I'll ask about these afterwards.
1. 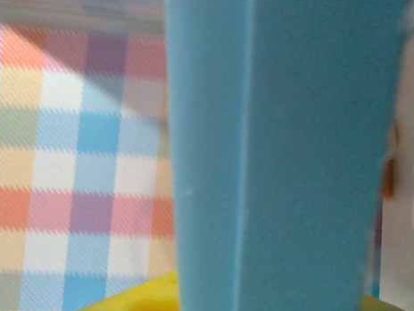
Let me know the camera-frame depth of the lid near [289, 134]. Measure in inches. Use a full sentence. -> The estimated depth of the lid near [289, 134] from the camera is 1.7 inches.
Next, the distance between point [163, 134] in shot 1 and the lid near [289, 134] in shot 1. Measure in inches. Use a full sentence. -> Point [163, 134] in shot 1 and the lid near [289, 134] in shot 1 sit about 29.9 inches from each other.
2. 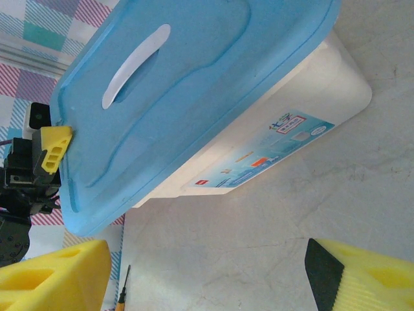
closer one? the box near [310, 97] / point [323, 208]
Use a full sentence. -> Of the box near [310, 97] and point [323, 208], the camera is closer to the box near [310, 97].
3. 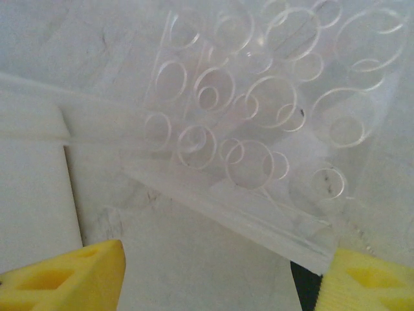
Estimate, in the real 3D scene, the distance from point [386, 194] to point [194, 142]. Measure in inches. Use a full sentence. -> The vector from point [386, 194] to point [194, 142] has a length of 3.1 inches.
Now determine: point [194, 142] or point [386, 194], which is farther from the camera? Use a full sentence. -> Depth comparison of point [194, 142] and point [386, 194]: the farther is point [194, 142].
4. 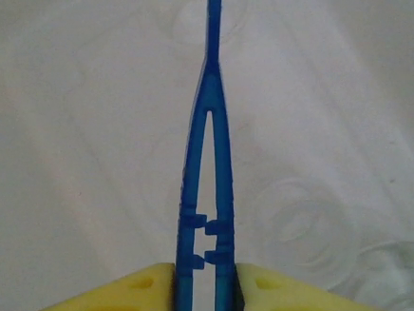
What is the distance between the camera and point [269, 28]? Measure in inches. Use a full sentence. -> The distance from the camera to point [269, 28] is 8.3 inches.
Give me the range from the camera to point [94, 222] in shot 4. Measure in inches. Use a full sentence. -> In camera coordinates, point [94, 222] in shot 4 has a depth of 8.9 inches.
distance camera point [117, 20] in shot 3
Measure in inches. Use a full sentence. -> Looking through the camera, point [117, 20] in shot 3 is about 6.1 inches away.
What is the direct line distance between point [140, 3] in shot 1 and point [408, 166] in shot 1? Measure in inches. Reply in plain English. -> Straight-line distance, point [140, 3] in shot 1 to point [408, 166] in shot 1: 24.8 inches.
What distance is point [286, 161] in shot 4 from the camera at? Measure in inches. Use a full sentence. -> The depth at point [286, 161] in shot 4 is 8.5 inches.
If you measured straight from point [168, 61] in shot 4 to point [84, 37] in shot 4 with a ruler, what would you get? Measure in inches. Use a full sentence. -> As the crow flies, point [168, 61] in shot 4 to point [84, 37] in shot 4 is 2.1 inches.
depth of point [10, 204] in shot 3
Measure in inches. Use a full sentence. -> The distance between the lens and point [10, 204] in shot 3 is 5.0 inches.
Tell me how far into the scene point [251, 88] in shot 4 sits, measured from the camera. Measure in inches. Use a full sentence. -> In camera coordinates, point [251, 88] in shot 4 has a depth of 8.4 inches.
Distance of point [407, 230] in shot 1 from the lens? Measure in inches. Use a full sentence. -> Seen from the camera, point [407, 230] in shot 1 lies at a depth of 26.4 inches.
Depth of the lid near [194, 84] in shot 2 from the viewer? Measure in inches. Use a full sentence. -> Along the camera's viewing axis, the lid near [194, 84] in shot 2 is 7.9 inches out.
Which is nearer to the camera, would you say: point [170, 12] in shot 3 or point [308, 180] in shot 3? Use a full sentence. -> In the comparison between point [170, 12] in shot 3 and point [308, 180] in shot 3, the closer to the camera is point [308, 180] in shot 3.
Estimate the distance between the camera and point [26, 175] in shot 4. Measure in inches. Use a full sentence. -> The depth at point [26, 175] in shot 4 is 9.0 inches.
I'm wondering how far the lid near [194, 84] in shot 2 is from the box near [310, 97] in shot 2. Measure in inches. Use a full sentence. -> From the box near [310, 97] in shot 2 to the lid near [194, 84] in shot 2 it is 4.3 inches.
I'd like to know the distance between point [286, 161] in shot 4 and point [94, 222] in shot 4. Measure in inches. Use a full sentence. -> In the real scene, point [286, 161] in shot 4 and point [94, 222] in shot 4 are separated by 4.7 inches, point to point.
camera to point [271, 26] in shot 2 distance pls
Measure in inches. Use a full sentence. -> By my estimate, point [271, 26] in shot 2 is 6.5 inches from the camera.
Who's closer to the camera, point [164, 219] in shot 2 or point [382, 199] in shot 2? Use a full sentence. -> Of point [164, 219] in shot 2 and point [382, 199] in shot 2, the camera is closer to point [382, 199] in shot 2.
